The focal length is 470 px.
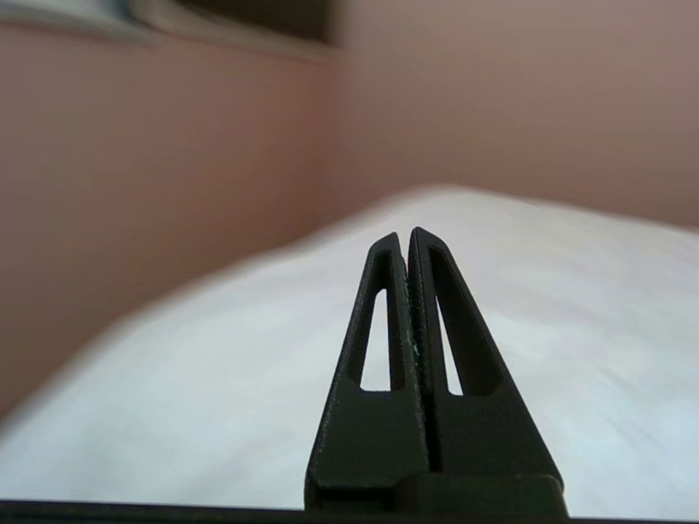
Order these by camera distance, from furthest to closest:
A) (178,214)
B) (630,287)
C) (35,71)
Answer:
(178,214) > (35,71) > (630,287)

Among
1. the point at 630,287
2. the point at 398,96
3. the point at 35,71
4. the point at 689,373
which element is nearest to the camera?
the point at 689,373

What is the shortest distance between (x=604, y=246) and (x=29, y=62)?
1.701m

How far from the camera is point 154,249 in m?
1.886

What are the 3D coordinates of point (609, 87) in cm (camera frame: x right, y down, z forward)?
(129.0, -86.9, 230.2)

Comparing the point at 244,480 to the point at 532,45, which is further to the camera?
the point at 532,45

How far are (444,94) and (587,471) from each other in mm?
2415

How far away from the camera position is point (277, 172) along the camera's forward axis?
2534mm

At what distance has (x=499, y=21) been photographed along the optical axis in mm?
2361

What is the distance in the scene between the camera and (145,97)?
5.567ft

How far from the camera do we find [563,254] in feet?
4.043

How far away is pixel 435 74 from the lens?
100.59 inches

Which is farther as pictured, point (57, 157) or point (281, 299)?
point (57, 157)

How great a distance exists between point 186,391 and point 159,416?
0.040 m

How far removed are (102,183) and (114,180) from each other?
0.159ft

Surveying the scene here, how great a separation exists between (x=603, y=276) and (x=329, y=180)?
2103mm

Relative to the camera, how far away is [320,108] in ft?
9.080

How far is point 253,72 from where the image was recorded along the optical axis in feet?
7.183

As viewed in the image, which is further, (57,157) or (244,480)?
(57,157)

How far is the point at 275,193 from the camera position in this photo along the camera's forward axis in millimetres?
2566

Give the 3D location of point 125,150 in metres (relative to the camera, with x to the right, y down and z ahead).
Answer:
(-0.784, -0.392, 1.671)

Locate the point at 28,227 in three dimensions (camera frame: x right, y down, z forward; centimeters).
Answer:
(-94.7, -10.2, 140.7)

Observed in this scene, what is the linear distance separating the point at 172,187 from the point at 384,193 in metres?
1.346
